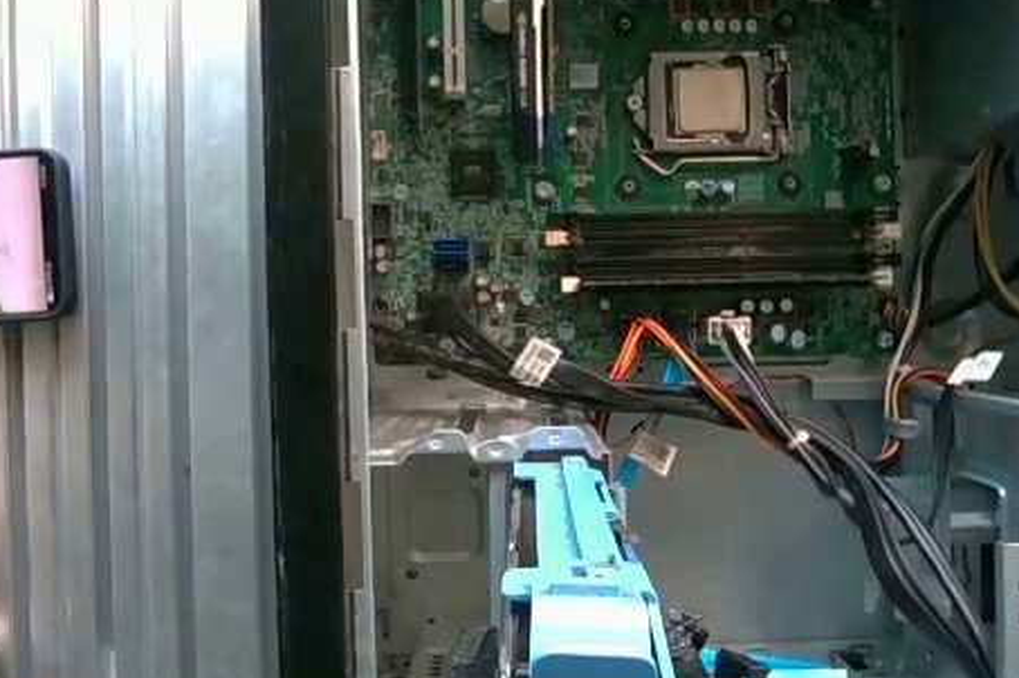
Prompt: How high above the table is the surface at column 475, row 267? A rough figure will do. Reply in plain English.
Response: It's 19 millimeters up.

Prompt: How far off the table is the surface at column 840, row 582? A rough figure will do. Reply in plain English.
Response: It's 0 millimeters up.

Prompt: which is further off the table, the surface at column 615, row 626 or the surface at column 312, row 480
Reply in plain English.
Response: It's the surface at column 615, row 626.

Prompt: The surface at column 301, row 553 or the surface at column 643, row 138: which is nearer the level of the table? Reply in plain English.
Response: The surface at column 643, row 138 is lower.

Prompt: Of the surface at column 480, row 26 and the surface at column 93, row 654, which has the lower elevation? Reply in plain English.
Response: The surface at column 93, row 654 is lower.

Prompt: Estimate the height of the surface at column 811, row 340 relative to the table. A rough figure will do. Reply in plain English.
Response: Its height is 18 millimeters.

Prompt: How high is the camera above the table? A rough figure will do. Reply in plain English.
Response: It's 426 millimeters up.

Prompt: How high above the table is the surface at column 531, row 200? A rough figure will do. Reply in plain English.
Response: It's 19 millimeters up.

